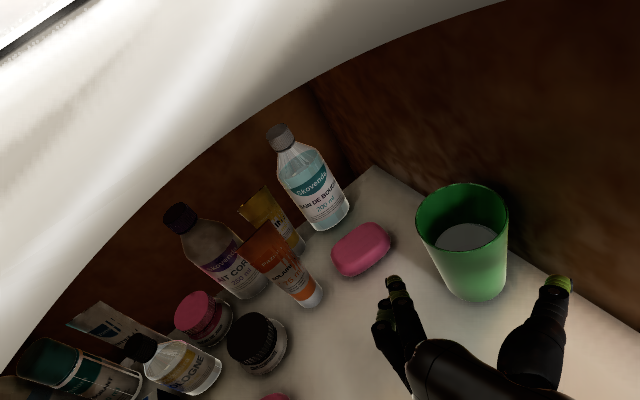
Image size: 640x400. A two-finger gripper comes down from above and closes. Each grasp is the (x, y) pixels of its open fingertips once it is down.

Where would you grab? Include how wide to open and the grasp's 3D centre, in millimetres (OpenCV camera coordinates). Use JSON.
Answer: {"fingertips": [[263, 384], [264, 311]], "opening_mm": 87, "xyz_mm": [-67, 175, 420]}

